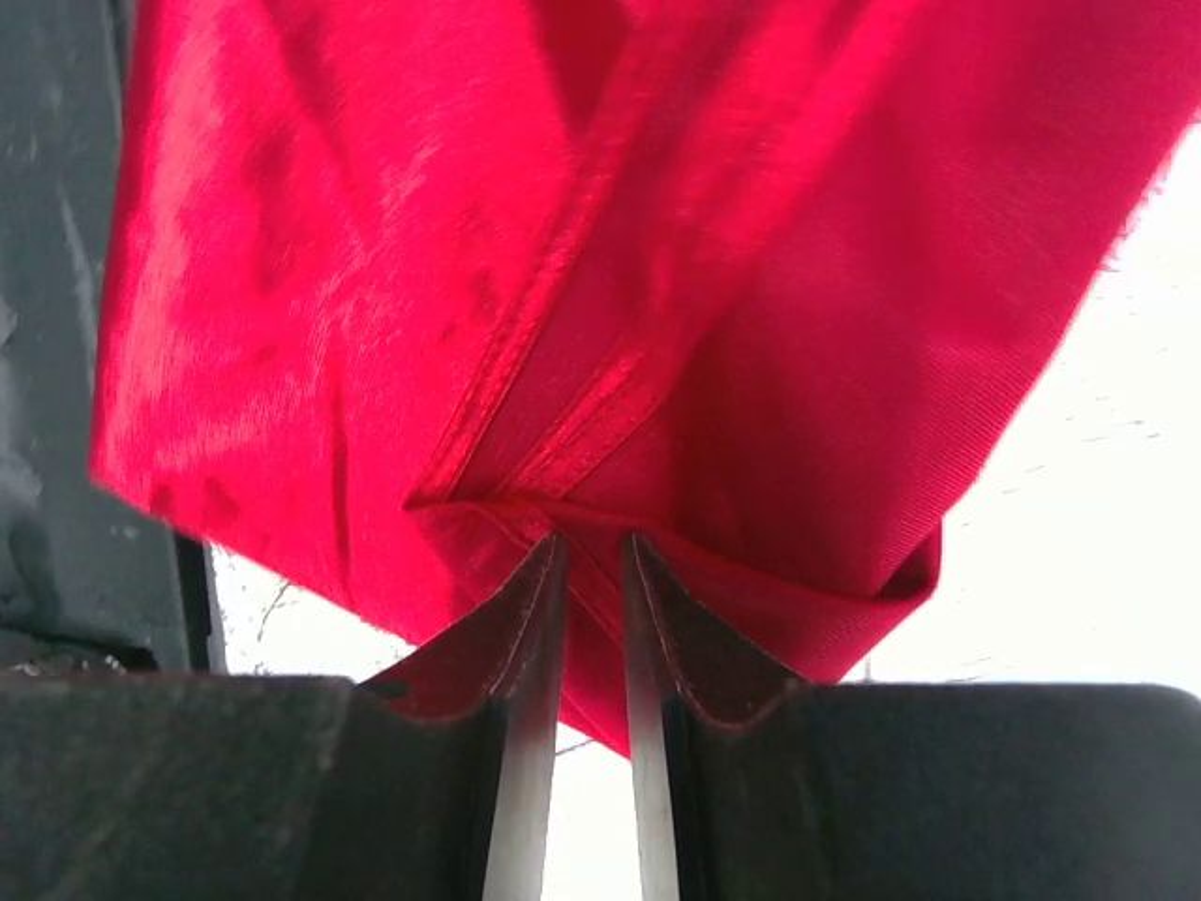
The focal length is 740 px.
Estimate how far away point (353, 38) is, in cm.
13.6
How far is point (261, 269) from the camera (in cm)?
15.2
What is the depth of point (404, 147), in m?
0.138
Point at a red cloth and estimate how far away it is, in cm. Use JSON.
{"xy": [719, 276], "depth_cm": 12.9}
